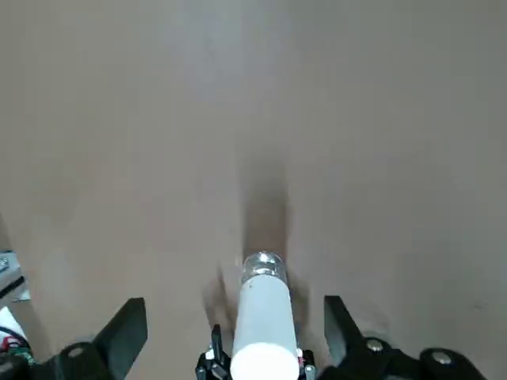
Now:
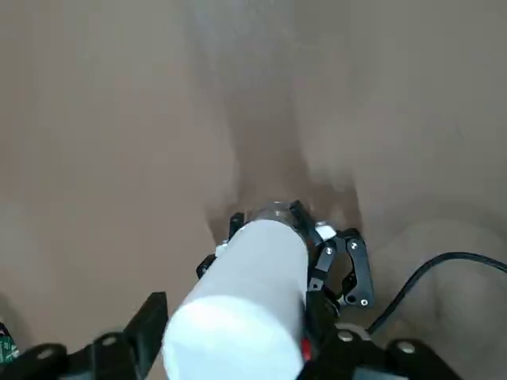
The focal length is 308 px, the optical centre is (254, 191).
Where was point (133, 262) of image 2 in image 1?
[151, 294]
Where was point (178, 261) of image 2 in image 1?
[186, 295]
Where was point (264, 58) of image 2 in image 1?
[264, 170]
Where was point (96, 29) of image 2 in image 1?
[149, 135]
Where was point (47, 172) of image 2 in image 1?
[91, 225]
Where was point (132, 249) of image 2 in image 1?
[152, 285]
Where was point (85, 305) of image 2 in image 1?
[105, 324]
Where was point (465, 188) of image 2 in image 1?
[378, 259]
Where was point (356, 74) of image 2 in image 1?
[320, 187]
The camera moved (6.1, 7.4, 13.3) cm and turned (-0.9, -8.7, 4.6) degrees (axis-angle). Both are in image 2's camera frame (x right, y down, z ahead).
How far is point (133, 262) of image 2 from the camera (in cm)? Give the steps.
Same point in image 1: (151, 294)
Lens distortion: small
Without the rotation = (151, 294) rotated by (0.9, 8.7, -4.6) degrees = (209, 291)
Shift in x = 209 - 133 = 76 px
Pixels from centre = 209 - 254 = -45 px
Depth = (focal length * move right - pixels from centre * move ahead) / shift = (308 * 6.1 - (-45) * 13.3) / 76 = (1878.8 - (-598.5)) / 76 = 2477.3 / 76 = 32.6 cm
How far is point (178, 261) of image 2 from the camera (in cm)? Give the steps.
Same point in image 1: (186, 295)
Lens distortion: small
Without the rotation = (186, 295) rotated by (0.9, 8.7, -4.6) degrees = (242, 291)
Shift in x = 242 - 178 = 64 px
Pixels from centre = 242 - 254 = -12 px
Depth = (focal length * move right - pixels from centre * move ahead) / shift = (308 * 6.1 - (-12) * 13.3) / 64 = (1878.8 - (-159.6)) / 64 = 2038.4 / 64 = 31.9 cm
